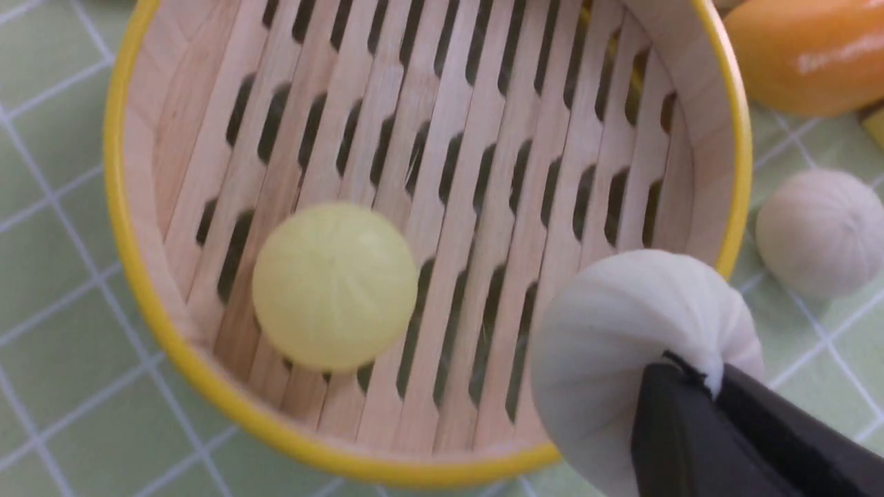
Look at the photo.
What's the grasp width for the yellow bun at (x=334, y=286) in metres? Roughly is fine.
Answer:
About 0.06 m
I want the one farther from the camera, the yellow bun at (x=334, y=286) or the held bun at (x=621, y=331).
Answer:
The yellow bun
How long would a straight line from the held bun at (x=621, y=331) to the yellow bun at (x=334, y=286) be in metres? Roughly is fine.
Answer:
About 0.12 m
